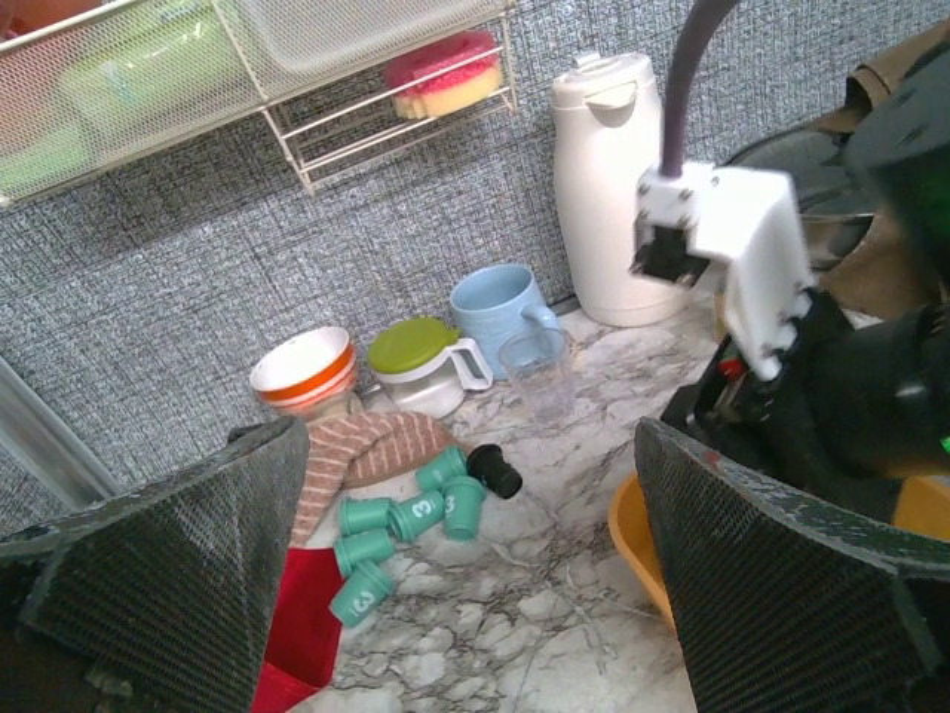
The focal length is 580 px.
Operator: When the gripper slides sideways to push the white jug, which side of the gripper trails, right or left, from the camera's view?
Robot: left
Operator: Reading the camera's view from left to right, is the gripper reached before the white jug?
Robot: yes
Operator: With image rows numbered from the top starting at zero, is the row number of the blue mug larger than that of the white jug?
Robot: yes
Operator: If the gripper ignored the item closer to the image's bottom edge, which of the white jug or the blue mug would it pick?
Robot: the white jug
